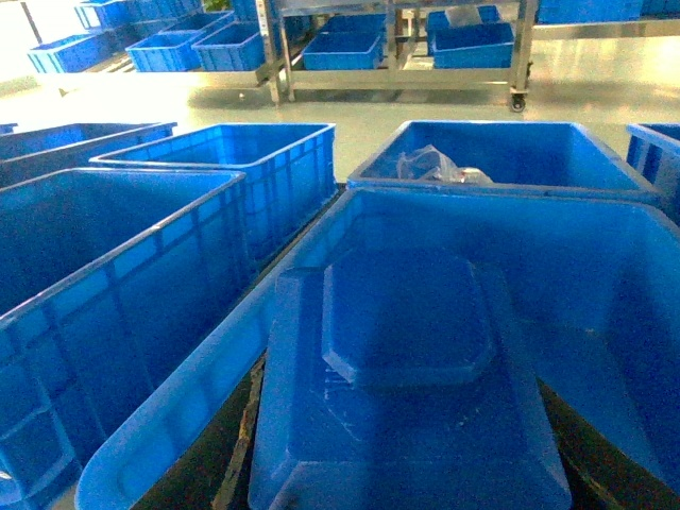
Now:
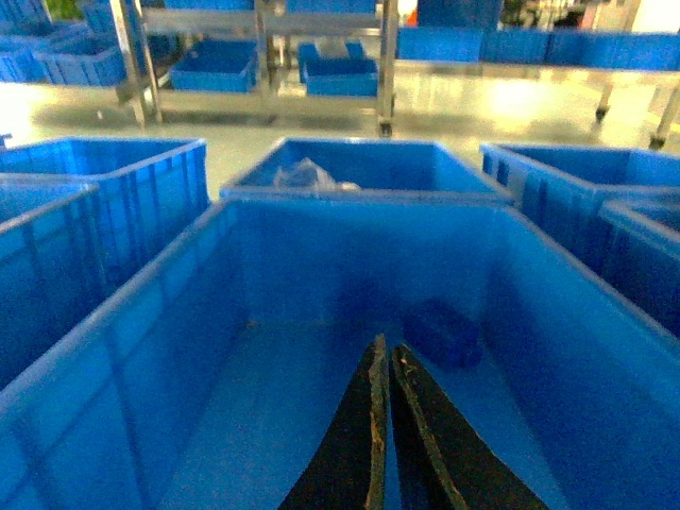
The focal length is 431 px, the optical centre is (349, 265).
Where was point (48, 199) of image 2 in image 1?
[209, 187]
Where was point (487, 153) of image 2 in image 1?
[635, 135]
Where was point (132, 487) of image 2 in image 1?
hidden
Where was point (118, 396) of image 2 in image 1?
hidden
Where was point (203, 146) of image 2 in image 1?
[332, 129]
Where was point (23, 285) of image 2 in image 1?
[190, 260]
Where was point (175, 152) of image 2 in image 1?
[308, 138]
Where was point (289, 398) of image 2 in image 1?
hidden
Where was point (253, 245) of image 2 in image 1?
[376, 234]
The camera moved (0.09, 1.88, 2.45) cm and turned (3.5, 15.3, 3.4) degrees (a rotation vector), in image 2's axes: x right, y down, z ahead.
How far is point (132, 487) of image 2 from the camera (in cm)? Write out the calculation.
Match in image 1: hidden, so can't triangulate
Estimated depth: about 26.3 cm
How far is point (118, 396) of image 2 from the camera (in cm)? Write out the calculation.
Match in image 1: hidden, so can't triangulate
Estimated depth: about 24.5 cm
